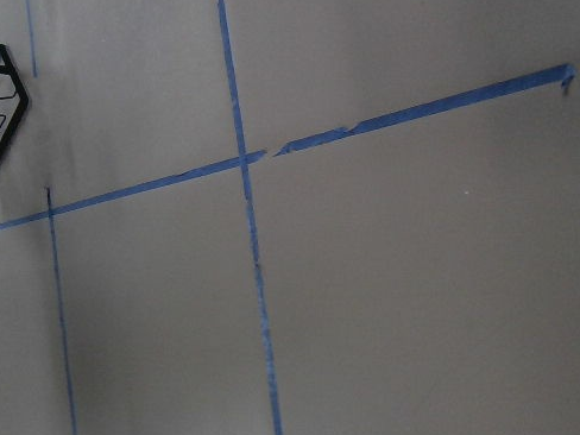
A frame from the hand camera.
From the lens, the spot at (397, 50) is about 44.6 cm away.
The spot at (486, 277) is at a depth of 41.1 cm.
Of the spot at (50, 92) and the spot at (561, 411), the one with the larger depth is the spot at (50, 92).
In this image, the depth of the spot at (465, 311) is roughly 42.2 cm.
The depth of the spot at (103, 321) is 73.5 cm.
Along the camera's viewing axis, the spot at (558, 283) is 38.0 cm out.
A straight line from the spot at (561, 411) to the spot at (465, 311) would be 9.1 cm long.
